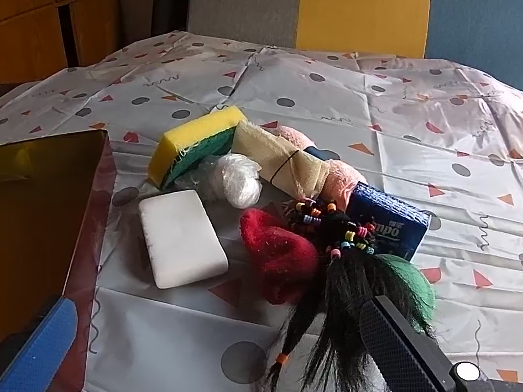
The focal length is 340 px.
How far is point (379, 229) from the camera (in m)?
0.260
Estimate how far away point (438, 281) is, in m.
0.251
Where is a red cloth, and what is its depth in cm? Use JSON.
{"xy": [282, 256], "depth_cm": 23.6}
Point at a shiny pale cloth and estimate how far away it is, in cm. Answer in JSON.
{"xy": [507, 214], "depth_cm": 30.8}
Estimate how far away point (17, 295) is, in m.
0.251
